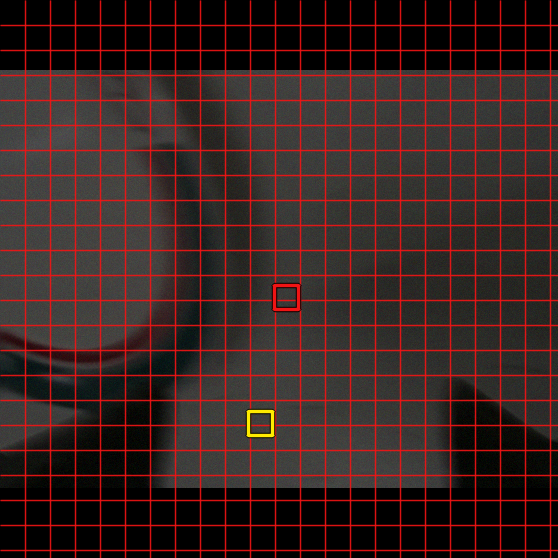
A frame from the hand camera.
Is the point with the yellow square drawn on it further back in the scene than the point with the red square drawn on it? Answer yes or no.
yes
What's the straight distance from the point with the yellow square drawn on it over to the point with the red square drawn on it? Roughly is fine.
around 7 centimeters
